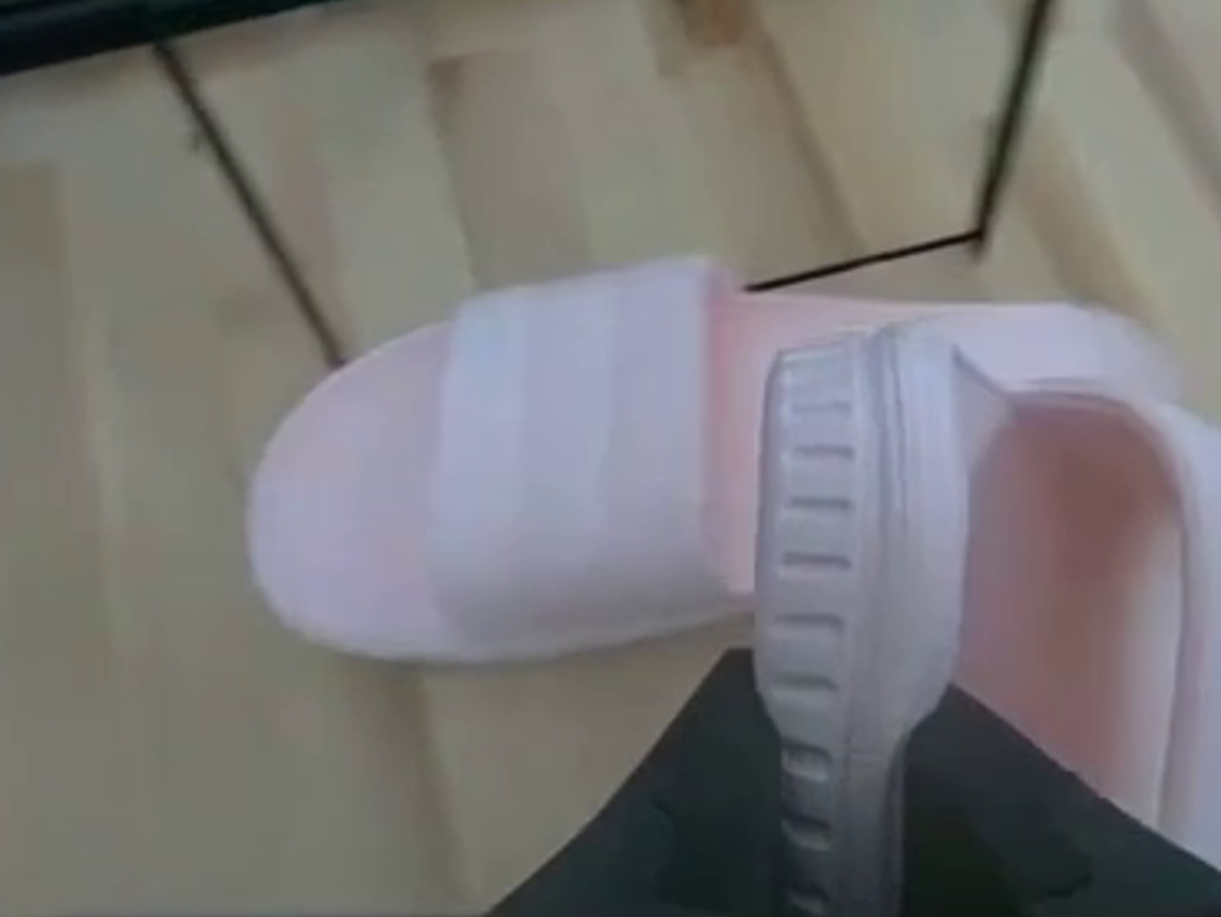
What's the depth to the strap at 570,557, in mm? About 249 millimetres
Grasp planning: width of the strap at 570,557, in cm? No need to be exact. About 7 centimetres
